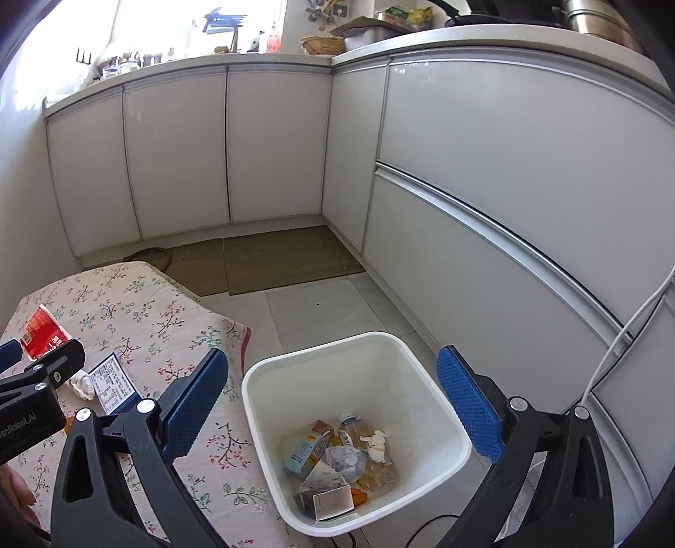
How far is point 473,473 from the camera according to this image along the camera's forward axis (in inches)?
14.96

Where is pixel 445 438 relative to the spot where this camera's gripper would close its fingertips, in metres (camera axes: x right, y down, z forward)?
(0.141, 0.164, 0.132)

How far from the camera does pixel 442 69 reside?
369mm

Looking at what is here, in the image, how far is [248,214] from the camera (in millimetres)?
1021

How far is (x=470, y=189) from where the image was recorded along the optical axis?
1.365 ft

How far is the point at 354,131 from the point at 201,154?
1.833 ft

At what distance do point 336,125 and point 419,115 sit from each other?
1.535 ft

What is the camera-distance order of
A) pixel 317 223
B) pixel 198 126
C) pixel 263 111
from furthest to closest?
1. pixel 317 223
2. pixel 263 111
3. pixel 198 126

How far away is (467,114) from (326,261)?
2.371ft

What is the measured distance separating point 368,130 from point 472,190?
416 mm

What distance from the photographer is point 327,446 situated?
418 millimetres

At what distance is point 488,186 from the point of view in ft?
1.232

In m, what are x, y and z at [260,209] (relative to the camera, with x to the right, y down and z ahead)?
(-0.301, -0.292, 1.031)

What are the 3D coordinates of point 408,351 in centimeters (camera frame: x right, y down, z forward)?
(10.3, 9.8, 33.6)

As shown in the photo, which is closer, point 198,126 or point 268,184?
point 198,126

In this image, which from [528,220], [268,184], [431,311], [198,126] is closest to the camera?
[528,220]

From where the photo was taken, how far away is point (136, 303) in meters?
0.356

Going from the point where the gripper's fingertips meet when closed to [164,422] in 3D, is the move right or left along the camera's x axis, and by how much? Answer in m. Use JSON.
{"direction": "left", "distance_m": 0.052}

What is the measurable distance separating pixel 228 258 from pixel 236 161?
37.8cm

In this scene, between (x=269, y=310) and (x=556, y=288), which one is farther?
(x=269, y=310)

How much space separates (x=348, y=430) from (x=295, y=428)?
102mm

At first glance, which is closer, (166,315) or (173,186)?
(166,315)

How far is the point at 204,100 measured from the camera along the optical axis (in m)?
0.672

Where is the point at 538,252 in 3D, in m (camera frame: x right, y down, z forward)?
(0.319, -0.042, 0.310)

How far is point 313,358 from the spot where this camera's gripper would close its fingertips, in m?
0.213

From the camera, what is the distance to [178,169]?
0.783 meters

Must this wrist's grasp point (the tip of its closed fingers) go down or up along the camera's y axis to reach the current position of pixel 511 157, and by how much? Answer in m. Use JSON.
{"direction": "up", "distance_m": 0.236}
